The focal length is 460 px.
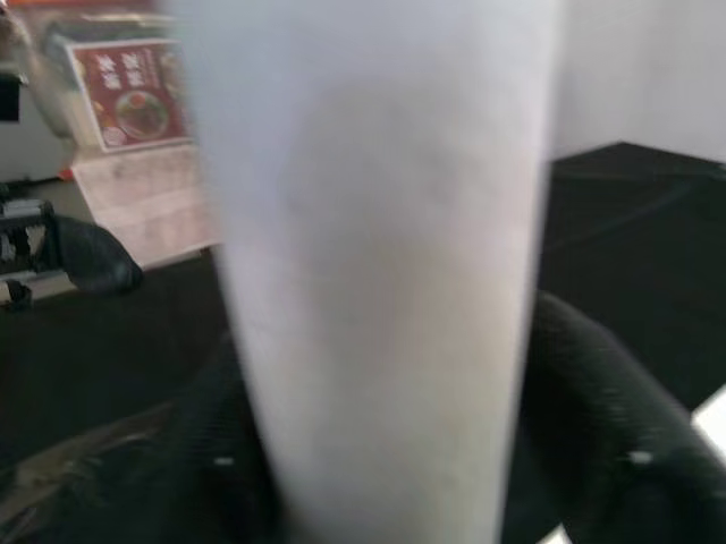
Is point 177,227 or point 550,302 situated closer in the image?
point 550,302

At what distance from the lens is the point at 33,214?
209 mm

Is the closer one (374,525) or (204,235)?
(374,525)

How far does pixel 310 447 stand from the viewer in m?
0.060

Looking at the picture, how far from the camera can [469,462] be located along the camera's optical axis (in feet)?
0.202

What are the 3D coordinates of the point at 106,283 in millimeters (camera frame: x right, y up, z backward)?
(-102, -7, -180)

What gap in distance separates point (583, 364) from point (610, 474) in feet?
0.047

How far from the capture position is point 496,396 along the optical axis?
60mm

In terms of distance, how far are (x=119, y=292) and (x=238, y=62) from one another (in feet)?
0.494

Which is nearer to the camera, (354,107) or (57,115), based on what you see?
(354,107)

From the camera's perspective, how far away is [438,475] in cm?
6.1

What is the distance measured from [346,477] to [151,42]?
68.7cm

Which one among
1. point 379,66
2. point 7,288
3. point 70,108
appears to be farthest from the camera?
point 70,108

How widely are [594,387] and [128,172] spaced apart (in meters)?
0.691

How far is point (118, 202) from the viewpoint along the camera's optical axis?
25.16 inches

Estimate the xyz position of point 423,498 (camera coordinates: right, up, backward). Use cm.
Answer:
(0.8, -3.2, -6.2)

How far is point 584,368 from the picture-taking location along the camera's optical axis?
0.213ft

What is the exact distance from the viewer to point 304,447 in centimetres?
6.1

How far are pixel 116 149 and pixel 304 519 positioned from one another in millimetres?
677

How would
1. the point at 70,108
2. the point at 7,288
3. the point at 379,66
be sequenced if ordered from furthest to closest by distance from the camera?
the point at 70,108, the point at 7,288, the point at 379,66

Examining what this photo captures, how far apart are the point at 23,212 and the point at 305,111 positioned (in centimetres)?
21.2

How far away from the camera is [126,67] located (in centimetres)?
59.5

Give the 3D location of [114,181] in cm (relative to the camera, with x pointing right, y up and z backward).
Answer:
(-34.7, 11.6, -62.8)
